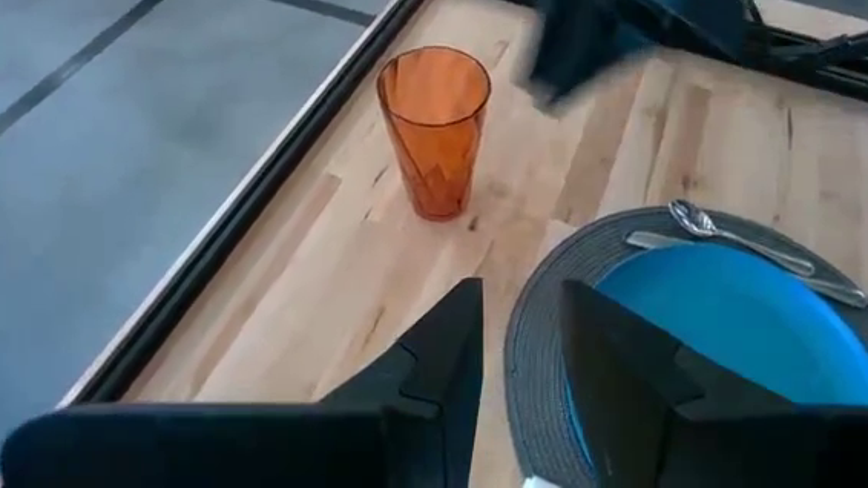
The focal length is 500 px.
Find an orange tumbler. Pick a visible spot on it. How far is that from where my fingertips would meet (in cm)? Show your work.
Where the fingertips would meet: pixel (522, 303), depth ≈ 11.0 cm
Orange tumbler: pixel (436, 128), depth ≈ 39.0 cm
Ahead = object depth − fingertip depth = 39.0 − 11.0 = 28.0 cm
Right of the fingertips ≈ -4.1 cm
Down from the fingertips ≈ -8.8 cm
Straight-line distance = √(ahead² + right² + down²) = √(28.0² + (-4.1)² + (-8.8)²) = 29.6 cm
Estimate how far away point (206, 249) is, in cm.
47.3
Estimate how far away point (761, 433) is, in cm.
4.3
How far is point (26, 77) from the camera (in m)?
1.742
